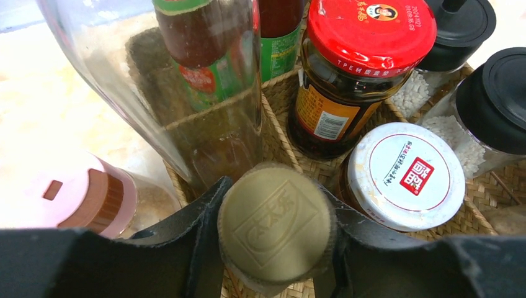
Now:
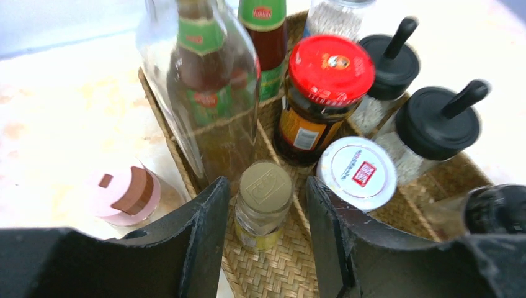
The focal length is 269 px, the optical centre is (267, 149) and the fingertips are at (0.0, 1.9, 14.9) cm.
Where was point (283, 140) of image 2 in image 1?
[300, 128]
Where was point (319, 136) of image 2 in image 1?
[349, 122]
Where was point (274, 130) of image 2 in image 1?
[289, 115]
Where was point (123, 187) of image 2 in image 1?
[75, 199]
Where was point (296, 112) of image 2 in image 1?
[318, 89]
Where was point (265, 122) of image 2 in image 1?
[277, 105]
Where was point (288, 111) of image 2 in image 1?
[307, 89]
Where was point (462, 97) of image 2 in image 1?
out of view
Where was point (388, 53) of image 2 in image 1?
[448, 3]
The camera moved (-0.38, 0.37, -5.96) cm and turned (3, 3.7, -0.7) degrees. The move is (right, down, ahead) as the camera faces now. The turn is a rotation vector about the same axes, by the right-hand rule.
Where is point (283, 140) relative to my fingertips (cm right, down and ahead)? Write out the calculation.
Same point in image 1: (300, 128)
Lens distortion: small
Without the rotation = (300, 128) rotated by (-3, -3.7, 0.7) degrees = (283, 143)
Shift in y = 143 - 140 = 3 px, too small to triangulate
Depth by eye ~ 27.9 cm
Right of the camera = (x - centre x) * depth / focal length = (283 - 267) * 27.9 / 269 = 1.7 cm
Down from the camera = (y - centre y) * depth / focal length = (140 - 149) * 27.9 / 269 = -0.9 cm
From the fingertips = (right, down, depth) - fingertips = (1.7, -0.9, 27.9) - (0.0, 1.9, 14.9) = (1.7, -2.8, 13.0) cm
Between the fingers? no
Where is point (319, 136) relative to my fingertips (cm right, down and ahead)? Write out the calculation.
Same point in image 1: (349, 122)
Lens distortion: small, but the point shifts too little to triangulate reliably
Depth by eye ~ 24.5 cm
Right of the camera = (x - centre x) * depth / focal length = (319 - 267) * 24.5 / 269 = 4.7 cm
Down from the camera = (y - centre y) * depth / focal length = (136 - 149) * 24.5 / 269 = -1.2 cm
From the fingertips = (right, down, depth) - fingertips = (4.7, -1.2, 24.5) - (0.0, 1.9, 14.9) = (4.7, -3.1, 9.6) cm
Between the fingers? no
